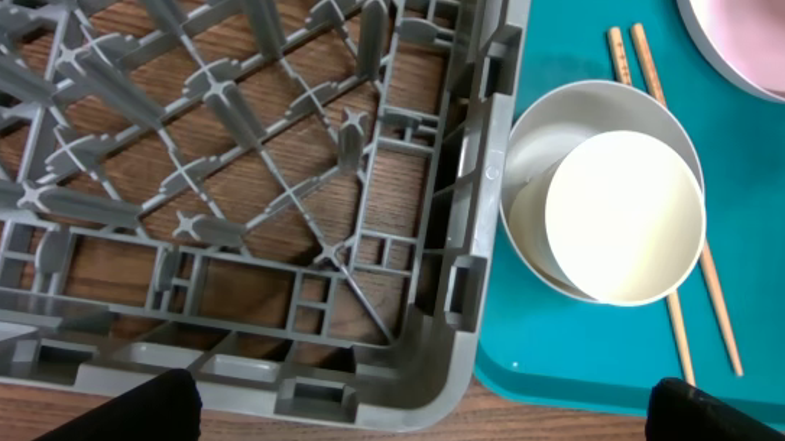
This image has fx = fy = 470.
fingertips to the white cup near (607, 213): 143 mm
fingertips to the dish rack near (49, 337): 163 mm
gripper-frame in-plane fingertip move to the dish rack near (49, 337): left by 141 mm; down by 42 mm
